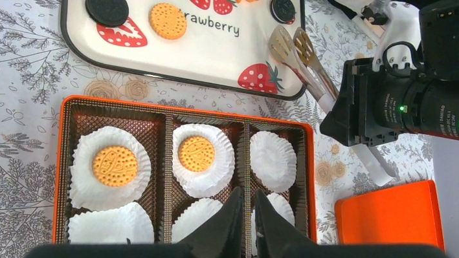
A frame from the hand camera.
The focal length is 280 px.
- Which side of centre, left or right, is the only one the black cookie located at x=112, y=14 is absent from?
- right
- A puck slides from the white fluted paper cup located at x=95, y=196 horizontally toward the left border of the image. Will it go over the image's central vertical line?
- no
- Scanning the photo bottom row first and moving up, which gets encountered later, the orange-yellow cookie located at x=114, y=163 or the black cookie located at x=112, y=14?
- the black cookie
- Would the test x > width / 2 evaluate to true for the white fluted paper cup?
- no
